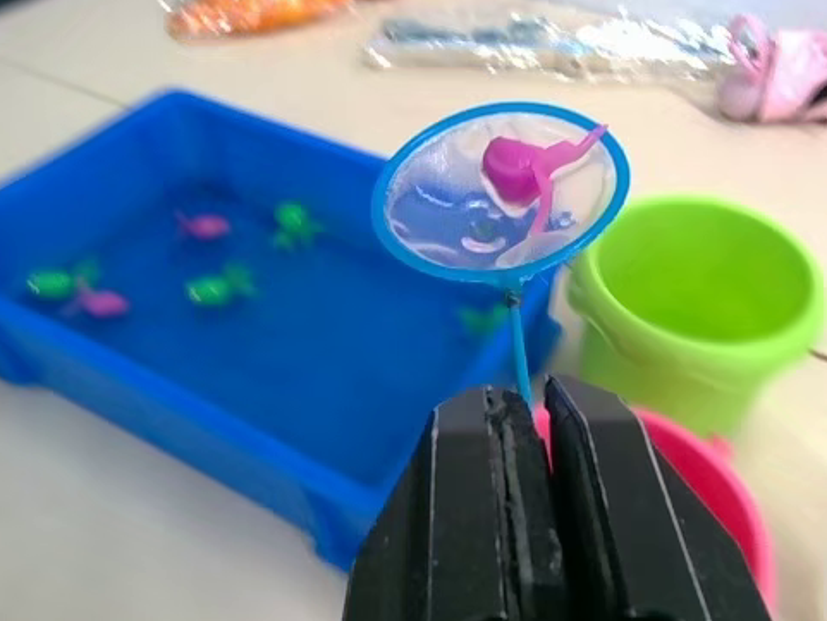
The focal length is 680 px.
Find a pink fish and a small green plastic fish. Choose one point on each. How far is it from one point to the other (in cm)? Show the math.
Pink fish: pixel (205, 227), depth ≈ 40.0 cm
Small green plastic fish: pixel (212, 291), depth ≈ 36.1 cm
Gap across the image ≈ 4.7 cm
Depth gap = 40.0 − 36.1 = 3.9 cm
Total distance = √(gap across the image² + depth gap²) = √(4.7² + 3.9²) = 6.1 cm
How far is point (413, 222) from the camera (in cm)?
20.0
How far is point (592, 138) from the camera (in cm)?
20.7
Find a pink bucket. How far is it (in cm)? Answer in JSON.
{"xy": [697, 460], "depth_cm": 24.9}
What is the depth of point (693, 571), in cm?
6.0
